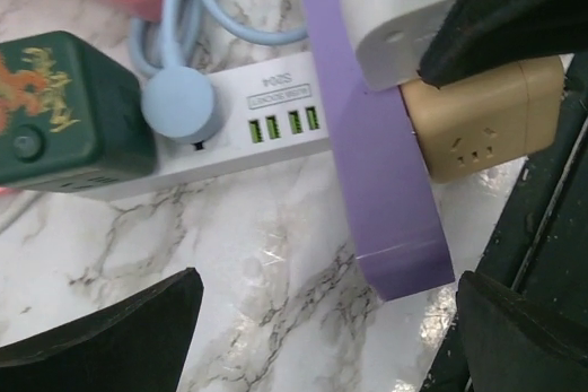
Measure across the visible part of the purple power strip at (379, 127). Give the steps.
Physical size ≈ 3.0 cm
Endpoints: (330, 141), (409, 120)
Apparent size = √((409 - 330)² + (141 - 120)²) = 82 px
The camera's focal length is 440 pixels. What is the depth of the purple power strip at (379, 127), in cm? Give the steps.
Depth = focal length × physical size / apparent size = 440 × 3.0 / 82 = 16.1 cm
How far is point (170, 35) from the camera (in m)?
0.221
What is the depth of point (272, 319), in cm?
26.7
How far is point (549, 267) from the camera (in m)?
0.267
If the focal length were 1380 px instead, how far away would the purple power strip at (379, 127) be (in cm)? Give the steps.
Depth = focal length × physical size / apparent size = 1380 × 3.0 / 82 = 50.5 cm
